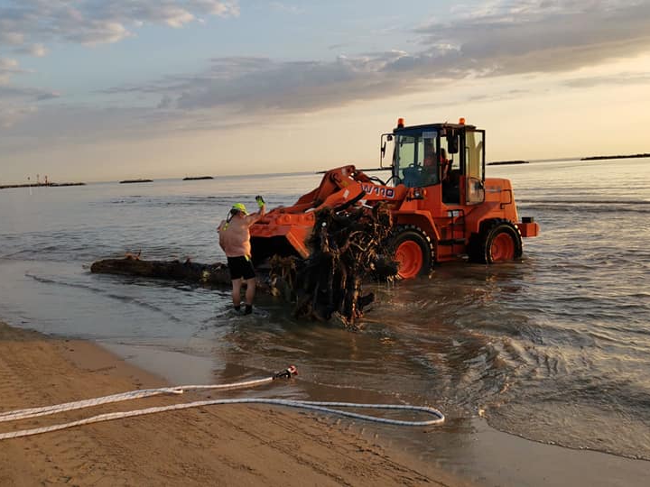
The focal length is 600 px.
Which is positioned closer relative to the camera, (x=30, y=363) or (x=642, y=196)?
(x=30, y=363)

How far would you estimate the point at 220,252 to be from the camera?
1651 centimetres

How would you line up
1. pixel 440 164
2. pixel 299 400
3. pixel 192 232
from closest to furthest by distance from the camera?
pixel 299 400 < pixel 440 164 < pixel 192 232

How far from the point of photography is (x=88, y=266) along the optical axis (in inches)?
541

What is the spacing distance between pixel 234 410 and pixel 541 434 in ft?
7.29

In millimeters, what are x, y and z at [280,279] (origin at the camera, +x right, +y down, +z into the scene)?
(-666, 530, 8948)

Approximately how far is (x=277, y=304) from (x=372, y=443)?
5.10 m

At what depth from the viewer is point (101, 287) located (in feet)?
35.6

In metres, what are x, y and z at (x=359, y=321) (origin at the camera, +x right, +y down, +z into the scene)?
(0.45, 1.01, 7.83)

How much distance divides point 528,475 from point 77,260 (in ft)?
45.5

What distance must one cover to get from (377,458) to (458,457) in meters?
0.53

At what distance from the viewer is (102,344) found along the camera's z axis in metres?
6.79

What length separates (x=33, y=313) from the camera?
8.65 meters

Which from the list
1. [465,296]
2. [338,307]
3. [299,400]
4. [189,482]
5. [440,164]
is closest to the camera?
[189,482]

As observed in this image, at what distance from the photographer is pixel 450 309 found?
862 cm

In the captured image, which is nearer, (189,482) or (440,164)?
(189,482)

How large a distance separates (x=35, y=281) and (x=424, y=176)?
802 cm

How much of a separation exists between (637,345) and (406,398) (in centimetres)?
303

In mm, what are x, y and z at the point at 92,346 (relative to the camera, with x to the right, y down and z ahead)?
(-2614, 1162, 6682)

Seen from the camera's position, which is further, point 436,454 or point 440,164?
point 440,164

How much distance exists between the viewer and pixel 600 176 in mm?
55360

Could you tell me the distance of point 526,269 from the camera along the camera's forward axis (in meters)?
12.2

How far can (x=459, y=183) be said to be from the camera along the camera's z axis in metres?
12.4
